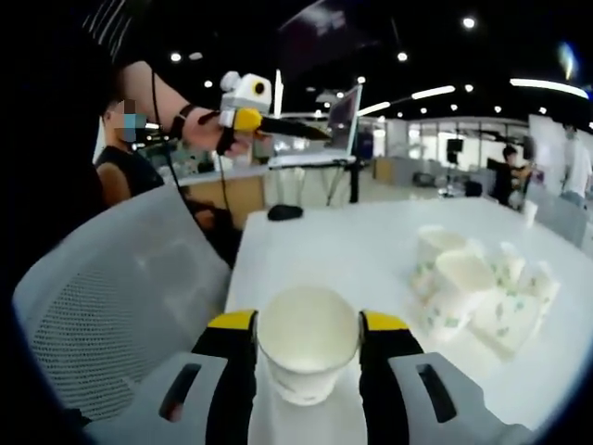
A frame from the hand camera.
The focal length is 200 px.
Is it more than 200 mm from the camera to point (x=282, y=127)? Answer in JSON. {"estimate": true}
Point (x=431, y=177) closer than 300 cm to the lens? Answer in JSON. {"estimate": false}
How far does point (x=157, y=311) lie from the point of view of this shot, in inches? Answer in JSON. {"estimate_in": 5.9}
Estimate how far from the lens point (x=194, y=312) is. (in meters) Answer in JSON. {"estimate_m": 0.195}
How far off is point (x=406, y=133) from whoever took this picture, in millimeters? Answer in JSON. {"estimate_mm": 4845}
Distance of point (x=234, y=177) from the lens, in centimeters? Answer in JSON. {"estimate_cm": 175.3}
